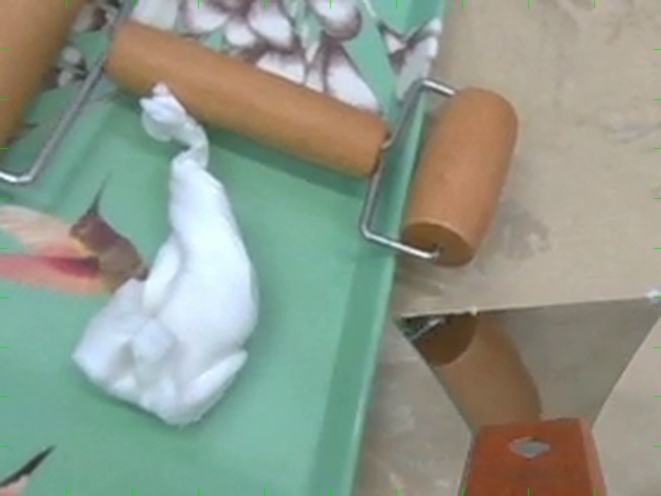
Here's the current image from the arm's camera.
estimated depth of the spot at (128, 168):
36.6 cm
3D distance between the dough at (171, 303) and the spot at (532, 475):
19.5 cm
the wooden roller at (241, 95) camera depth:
35.4 cm
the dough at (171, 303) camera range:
32.7 cm
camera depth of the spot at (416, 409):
34.6 cm
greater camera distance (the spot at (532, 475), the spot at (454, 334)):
the spot at (454, 334)
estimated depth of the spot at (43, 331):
33.9 cm
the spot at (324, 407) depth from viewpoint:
33.9 cm
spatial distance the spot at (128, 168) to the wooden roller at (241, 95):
4.6 cm
